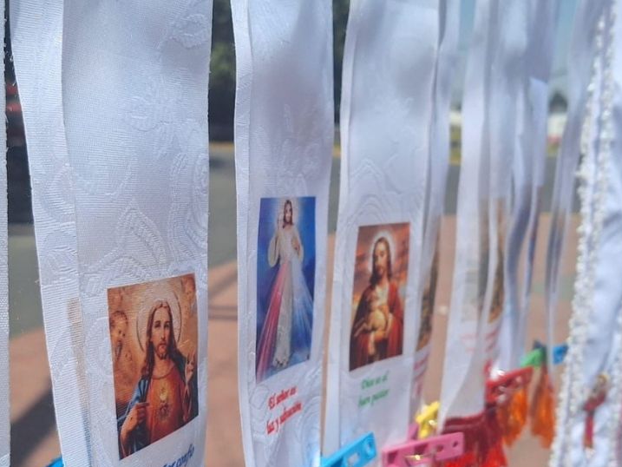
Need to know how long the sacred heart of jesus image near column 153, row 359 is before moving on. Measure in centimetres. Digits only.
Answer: 7.0
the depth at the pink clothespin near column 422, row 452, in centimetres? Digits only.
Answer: 63.8
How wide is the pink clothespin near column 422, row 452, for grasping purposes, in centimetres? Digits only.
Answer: 1.4
